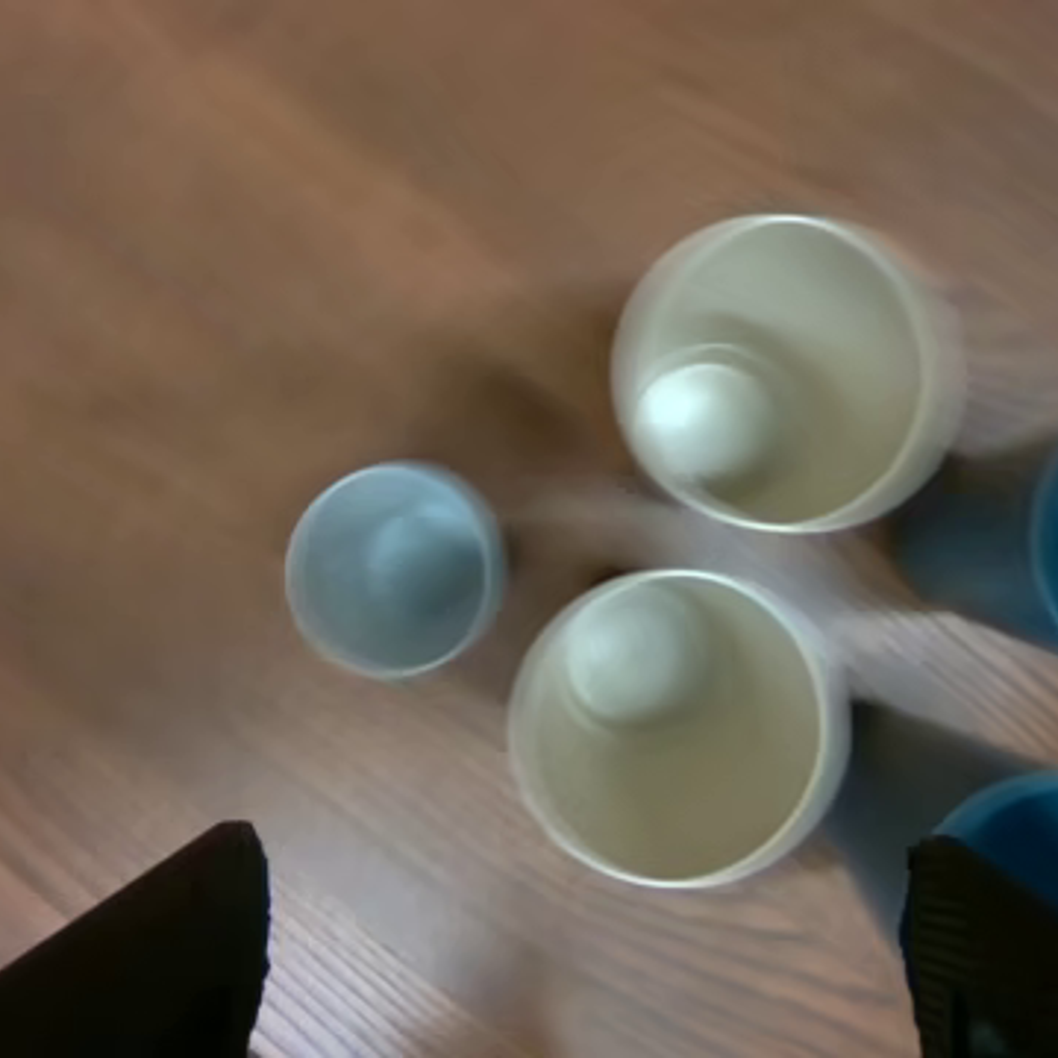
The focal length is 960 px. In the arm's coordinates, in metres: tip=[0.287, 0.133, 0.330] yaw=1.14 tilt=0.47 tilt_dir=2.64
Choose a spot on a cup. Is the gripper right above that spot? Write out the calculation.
Cup: at (398, 553)
Spot straight below the gripper: (567, 615)
Gap right in the image ~ -0.077 m
Gap up in the image ~ 0.027 m
Image right, in the arm's axes = (cos(yaw), sin(yaw)) = (cos(1.14), sin(1.14)) = (0.418, 0.909)
Image up, in the arm's axes = (-sin(yaw), cos(yaw)) = (-0.909, 0.418)
Move = gap right * image right + gap up * image up = -0.077 * (0.418, 0.909) + 0.027 * (-0.909, 0.418) = (-0.057, -0.059) m
Goal = tip + move = (0.287, 0.133) + (-0.057, -0.059) = (0.230, 0.074) m
Distance to move = sqrt((-0.057)**2 + (-0.059)**2) = 0.082 m
Lined up (within 0.02 m)? 0.082 >= 0.02, so no
